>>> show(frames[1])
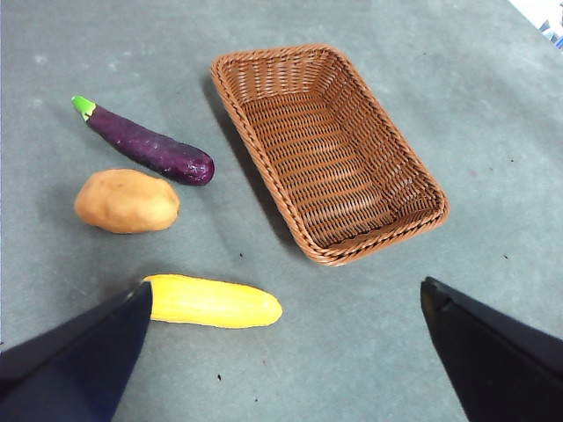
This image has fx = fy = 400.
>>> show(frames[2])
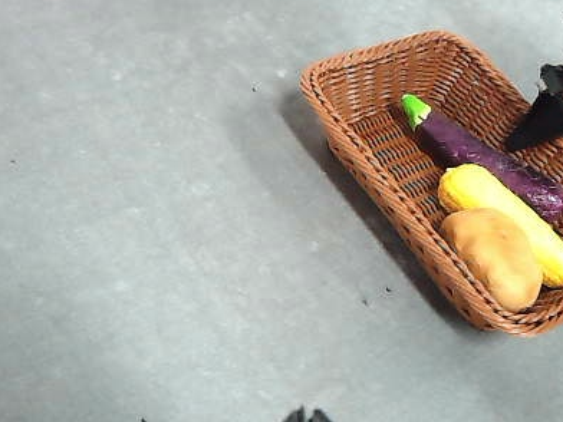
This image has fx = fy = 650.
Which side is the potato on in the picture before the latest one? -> left
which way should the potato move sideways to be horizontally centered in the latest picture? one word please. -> left
